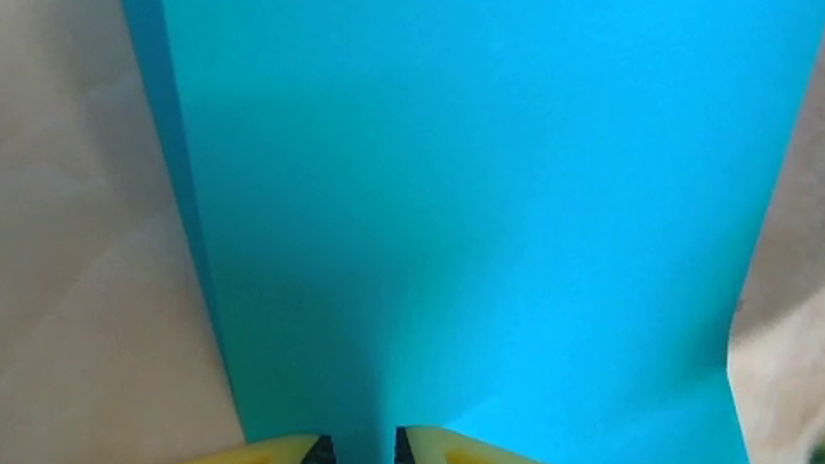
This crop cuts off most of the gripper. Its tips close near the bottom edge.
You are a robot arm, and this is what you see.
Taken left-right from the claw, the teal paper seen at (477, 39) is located 1.6 centimetres right.
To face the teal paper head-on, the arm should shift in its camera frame up.
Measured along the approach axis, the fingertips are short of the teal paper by 2.1 centimetres.
